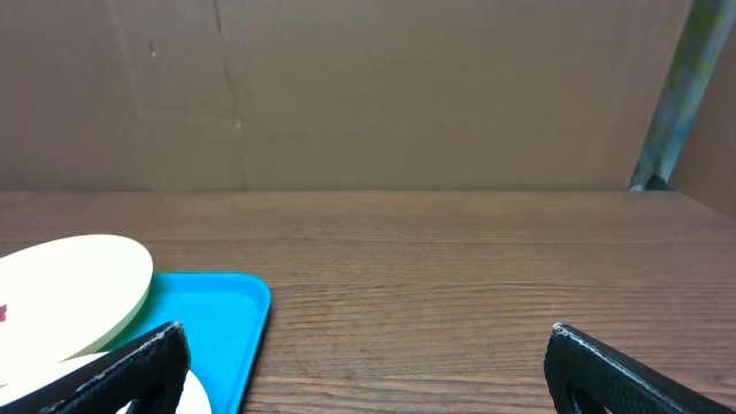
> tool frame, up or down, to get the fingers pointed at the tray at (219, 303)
down
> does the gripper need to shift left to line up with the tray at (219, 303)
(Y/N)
Y
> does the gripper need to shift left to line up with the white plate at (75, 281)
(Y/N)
Y
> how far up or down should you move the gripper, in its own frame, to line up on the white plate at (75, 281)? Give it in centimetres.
16.1 centimetres down
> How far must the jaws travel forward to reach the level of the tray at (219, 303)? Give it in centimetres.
about 22.4 centimetres
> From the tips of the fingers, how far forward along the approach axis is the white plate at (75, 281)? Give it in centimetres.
about 24.5 centimetres
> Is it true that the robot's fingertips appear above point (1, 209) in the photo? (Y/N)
N
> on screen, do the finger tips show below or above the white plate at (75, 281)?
below
